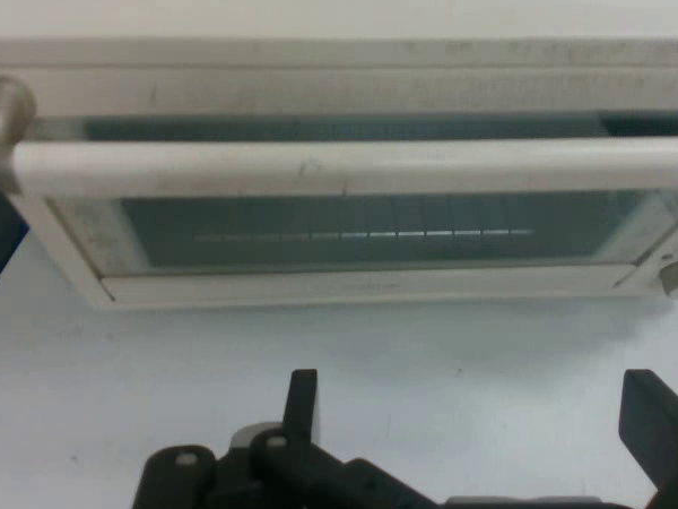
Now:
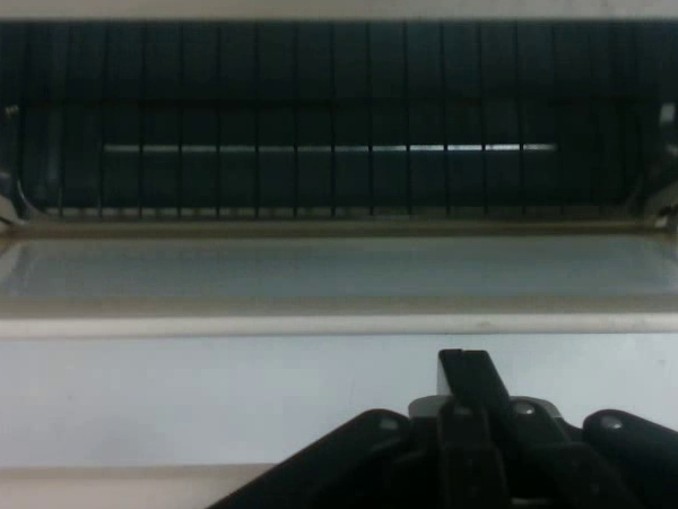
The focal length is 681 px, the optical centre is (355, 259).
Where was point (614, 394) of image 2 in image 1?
[611, 416]
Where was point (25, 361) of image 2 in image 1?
[117, 401]
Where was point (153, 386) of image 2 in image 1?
[225, 419]
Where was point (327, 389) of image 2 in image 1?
[372, 418]
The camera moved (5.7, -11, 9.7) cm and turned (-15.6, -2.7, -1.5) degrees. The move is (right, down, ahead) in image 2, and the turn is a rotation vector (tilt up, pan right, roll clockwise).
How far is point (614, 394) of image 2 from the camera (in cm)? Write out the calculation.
In image 1: (611, 416)
Lens distortion: small
Without the rotation = (611, 416) rotated by (15.6, 2.7, 1.5) degrees = (639, 236)
Parallax in y = 236 - 394 = -158 px
Pixels from centre = 236 - 259 = -23 px
Depth = (focal length * move down - pixels from centre * move ahead) / parallax = (681 * (-11) - (-23) * 9.7) / (-158) = (-7491 - (-223.1)) / (-158) = -7267.9 / (-158) = 46.0 cm
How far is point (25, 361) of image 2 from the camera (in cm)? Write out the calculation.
In image 1: (117, 401)
Lens distortion: small
Without the rotation = (117, 401) rotated by (15.6, 2.7, 1.5) degrees = (155, 207)
Parallax in y = 207 - 361 = -154 px
Pixels from centre = 207 - 259 = -52 px
Depth = (focal length * move down - pixels from centre * move ahead) / parallax = (681 * (-11) - (-52) * 9.7) / (-154) = (-7491 - (-504.4)) / (-154) = -6986.6 / (-154) = 45.4 cm
